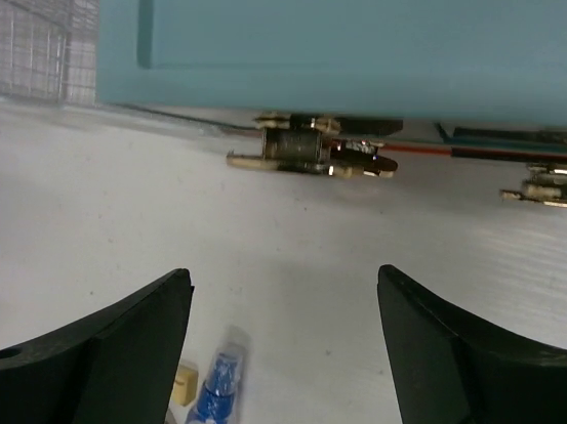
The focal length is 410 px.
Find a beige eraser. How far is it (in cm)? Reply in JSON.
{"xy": [186, 384], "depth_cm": 27.6}
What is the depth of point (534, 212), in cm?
19.4
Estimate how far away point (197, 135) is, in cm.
26.4
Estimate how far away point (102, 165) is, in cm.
30.0
